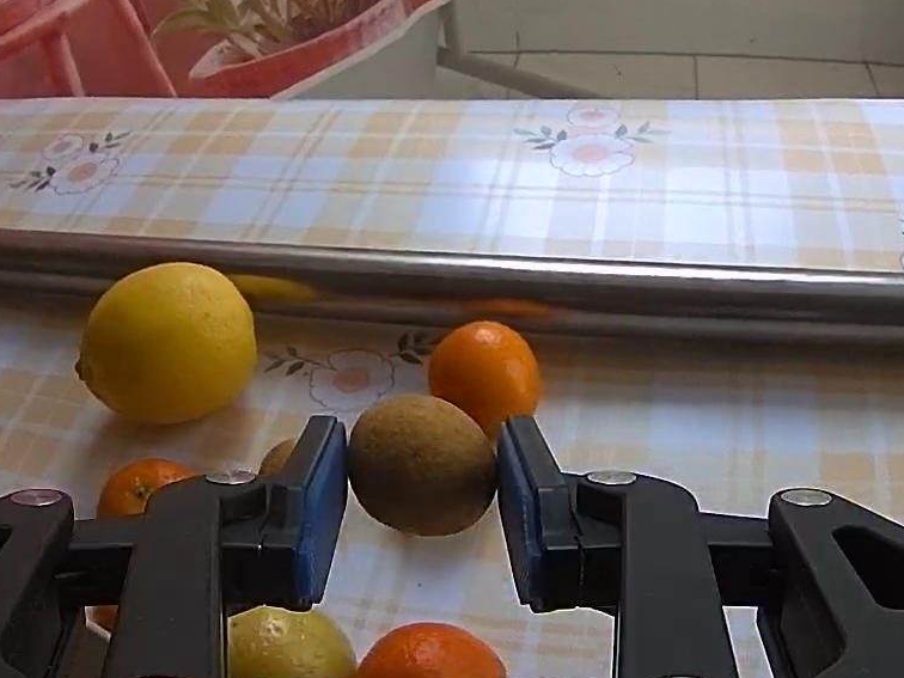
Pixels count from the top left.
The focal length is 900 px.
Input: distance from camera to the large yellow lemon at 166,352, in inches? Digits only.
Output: 11.4
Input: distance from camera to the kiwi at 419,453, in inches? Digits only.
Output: 5.2
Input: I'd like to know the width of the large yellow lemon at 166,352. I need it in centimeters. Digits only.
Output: 6.2
